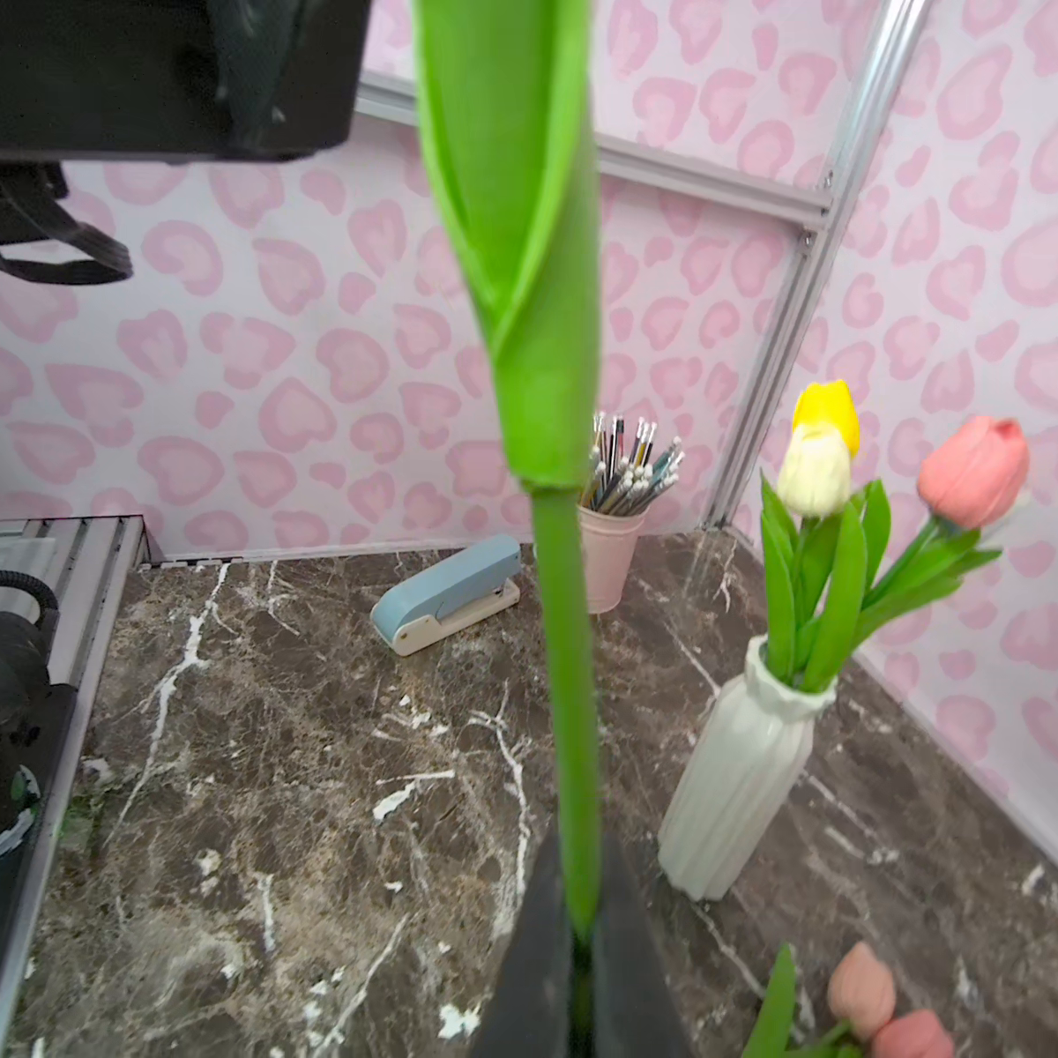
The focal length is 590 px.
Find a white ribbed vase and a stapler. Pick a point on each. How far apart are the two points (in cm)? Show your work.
White ribbed vase: pixel (754, 743), depth ~ 33.4 cm
Stapler: pixel (466, 585), depth ~ 54.6 cm
Difference in the image plane ~ 21.1 cm
Depth difference = 54.6 - 33.4 = 21.2 cm
Straight-line distance = sqrt(difference in the image plane**2 + depth difference**2) = sqrt(21.1**2 + 21.2**2) = 29.9 cm
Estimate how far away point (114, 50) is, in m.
0.10
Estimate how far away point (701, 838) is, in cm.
37.9
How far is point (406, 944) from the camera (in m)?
0.35
